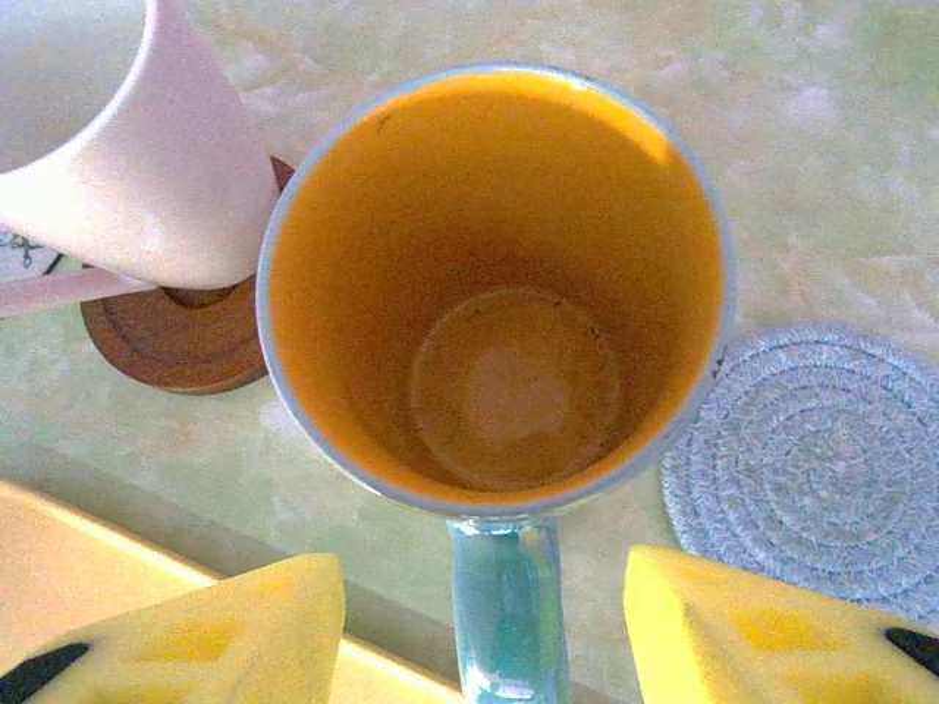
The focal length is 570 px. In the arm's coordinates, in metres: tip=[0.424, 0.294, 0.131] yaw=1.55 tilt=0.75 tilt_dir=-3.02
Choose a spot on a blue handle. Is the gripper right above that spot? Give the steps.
Blue handle: at (506, 568)
Spot straight below the gripper: (487, 575)
Error right in the image ≈ 0.004 m
Error up in the image ≈ 0.001 m
Image right, in the arm's axes = (cos(yaw), sin(yaw)) = (cos(1.55), sin(1.55)) = (0.021, 1.000)
Image up, in the arm's axes = (-sin(yaw), cos(yaw)) = (-1.000, 0.021)
Move = error right · image right + error up · image up = 0.004 · (0.021, 1.000) + 0.001 · (-1.000, 0.021) = (-0.001, 0.004) m
Goal = tip + move = (0.424, 0.294) + (-0.001, 0.004) = (0.423, 0.298) m
Length of the move = √((-0.001)² + 0.004²) = 0.004 m
Lined up (within 0.02 m)? 0.004 < 0.02, so yes
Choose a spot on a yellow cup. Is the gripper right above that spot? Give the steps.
Yellow cup: at (520, 184)
Spot straight below the gripper: (487, 575)
Error right in the image ≈ 0.008 m
Error up in the image ≈ 0.085 m
Image right, in the arm's axes = (cos(yaw), sin(yaw)) = (cos(1.55), sin(1.55)) = (0.021, 1.000)
Image up, in the arm's axes = (-sin(yaw), cos(yaw)) = (-1.000, 0.021)
Move = error right · image right + error up · image up = 0.008 · (0.021, 1.000) + 0.085 · (-1.000, 0.021) = (-0.085, 0.010) m
Goal = tip + move = (0.424, 0.294) + (-0.085, 0.010) = (0.339, 0.304) m
Length of the move = √((-0.085)² + 0.010²) = 0.086 m
Lined up (within 0.02 m)? 0.086 ≥ 0.02, so no
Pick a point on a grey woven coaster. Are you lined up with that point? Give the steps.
Grey woven coaster: at (800, 480)
Spot straight below the gripper: (487, 575)
Error right in the image ≈ 0.094 m
Error up in the image ≈ 0.022 m
Image right, in the arm's axes = (cos(yaw), sin(yaw)) = (cos(1.55), sin(1.55)) = (0.021, 1.000)
Image up, in the arm's axes = (-sin(yaw), cos(yaw)) = (-1.000, 0.021)
Move = error right · image right + error up · image up = 0.094 · (0.021, 1.000) + 0.022 · (-1.000, 0.021) = (-0.020, 0.094) m
Goal = tip + move = (0.424, 0.294) + (-0.020, 0.094) = (0.404, 0.388) m
Length of the move = √((-0.020)² + 0.094²) = 0.096 m
Lined up (within 0.02 m)? 0.096 ≥ 0.02, so no
